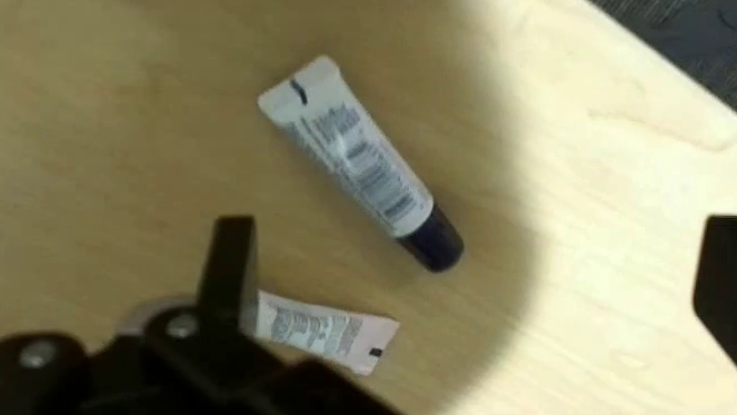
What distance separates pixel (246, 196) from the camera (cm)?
26.8cm

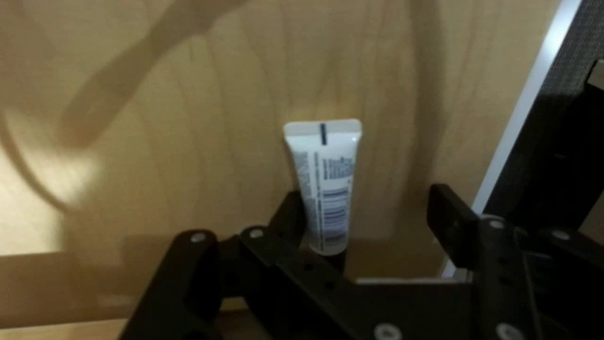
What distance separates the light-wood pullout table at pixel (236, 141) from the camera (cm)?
14.1cm

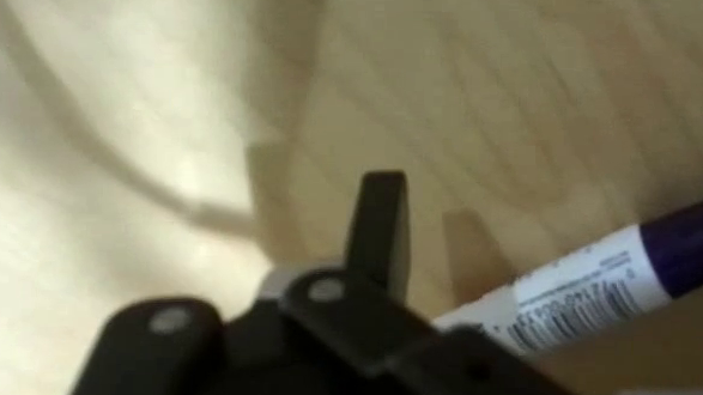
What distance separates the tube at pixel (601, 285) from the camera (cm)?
18.7cm

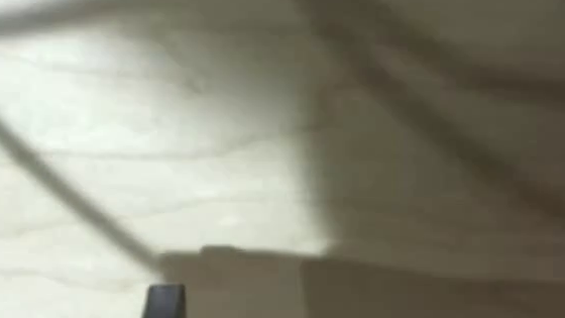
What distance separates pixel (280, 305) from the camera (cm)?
18.7cm

